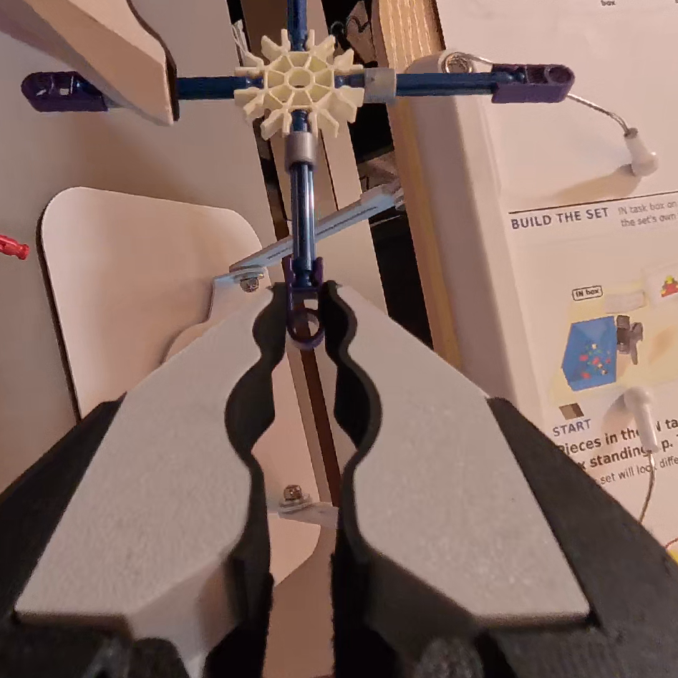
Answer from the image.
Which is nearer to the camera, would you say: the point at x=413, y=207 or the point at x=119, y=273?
The point at x=413, y=207
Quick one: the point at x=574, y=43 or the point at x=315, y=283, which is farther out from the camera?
The point at x=574, y=43
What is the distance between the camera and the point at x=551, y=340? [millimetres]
216 mm
